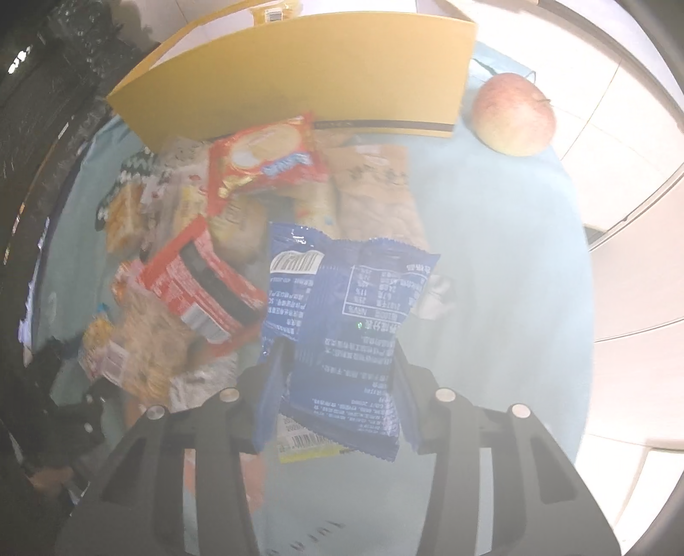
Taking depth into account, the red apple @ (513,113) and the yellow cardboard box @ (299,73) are 164 mm apart.
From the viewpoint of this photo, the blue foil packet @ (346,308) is 102 mm away.
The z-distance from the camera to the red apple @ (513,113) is 138 mm.
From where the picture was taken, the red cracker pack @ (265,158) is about 139 mm away.
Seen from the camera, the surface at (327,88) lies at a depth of 161 mm.
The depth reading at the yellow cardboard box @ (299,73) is 147 mm.
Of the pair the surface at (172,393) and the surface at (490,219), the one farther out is the surface at (490,219).
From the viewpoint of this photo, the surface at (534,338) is 142 mm away.
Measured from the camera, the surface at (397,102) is 169 mm away.
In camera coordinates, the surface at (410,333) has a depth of 158 mm.
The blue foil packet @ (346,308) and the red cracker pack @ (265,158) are 101 mm apart.
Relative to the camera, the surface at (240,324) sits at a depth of 147 mm.
